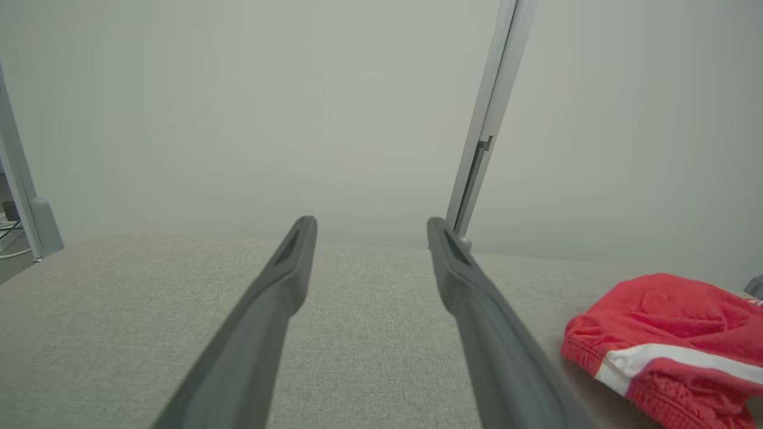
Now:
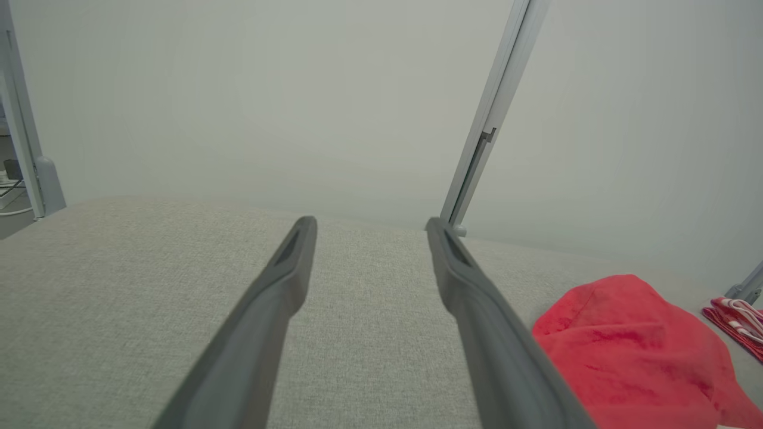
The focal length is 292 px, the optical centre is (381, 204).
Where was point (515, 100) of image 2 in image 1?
[509, 107]
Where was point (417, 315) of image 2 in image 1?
[422, 350]
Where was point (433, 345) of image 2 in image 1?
[442, 384]
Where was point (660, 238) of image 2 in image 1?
[672, 234]
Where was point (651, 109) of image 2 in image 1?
[649, 105]
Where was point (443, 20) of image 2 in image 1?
[429, 33]
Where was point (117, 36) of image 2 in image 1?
[104, 74]
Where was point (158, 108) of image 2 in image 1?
[149, 142]
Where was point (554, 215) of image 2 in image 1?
[560, 220]
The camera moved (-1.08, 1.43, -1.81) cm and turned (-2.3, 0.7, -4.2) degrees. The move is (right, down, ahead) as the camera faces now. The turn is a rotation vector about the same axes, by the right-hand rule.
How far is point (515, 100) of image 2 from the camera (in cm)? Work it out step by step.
Match in image 1: (509, 107)
Lens distortion: small
Without the rotation = (509, 107) rotated by (2.3, -0.7, 4.2) degrees = (514, 104)
Shift in y = 104 − 100 = 4 px, too small to triangulate
Depth by eye ≈ 65.3 cm
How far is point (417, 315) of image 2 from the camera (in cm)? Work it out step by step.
Match in image 1: (422, 350)
Lens distortion: small
Without the rotation = (422, 350) rotated by (2.3, -0.7, 4.2) degrees = (407, 338)
Shift in y = 338 − 315 = 23 px
Pixels from centre = 338 − 204 = 134 px
Depth = (focal length × move down − pixels from centre × move ahead) / shift = (292 × 1.43 − 134 × (-1.81)) / 23 = (417.56 − (-242.54)) / 23 = 660.1 / 23 = 28.7 cm
